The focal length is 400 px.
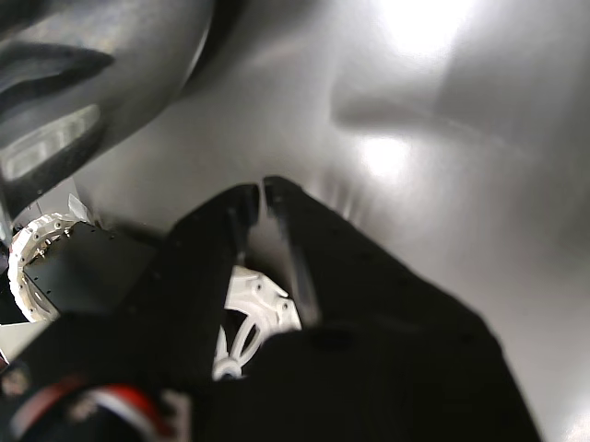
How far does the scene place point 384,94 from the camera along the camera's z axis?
11.8cm

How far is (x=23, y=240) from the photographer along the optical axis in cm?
28.9

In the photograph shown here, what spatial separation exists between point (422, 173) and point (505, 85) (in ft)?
0.144

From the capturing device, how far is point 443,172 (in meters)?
0.121

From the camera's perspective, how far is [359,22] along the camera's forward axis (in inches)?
4.24

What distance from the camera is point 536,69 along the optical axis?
8.3cm

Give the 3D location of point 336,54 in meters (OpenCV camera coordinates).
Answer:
(0.017, -0.055, 0.119)

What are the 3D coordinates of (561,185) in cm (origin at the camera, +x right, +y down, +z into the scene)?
(8.4, -1.2, 9.5)

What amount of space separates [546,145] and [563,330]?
0.249 ft

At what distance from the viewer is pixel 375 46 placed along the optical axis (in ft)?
0.360

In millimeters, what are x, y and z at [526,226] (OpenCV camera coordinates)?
(79, 1, 110)

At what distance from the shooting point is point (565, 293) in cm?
11.0

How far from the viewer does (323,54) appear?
0.401 feet

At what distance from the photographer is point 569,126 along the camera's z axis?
0.085 meters

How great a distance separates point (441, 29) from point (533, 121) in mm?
37

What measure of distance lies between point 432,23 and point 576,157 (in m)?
0.058
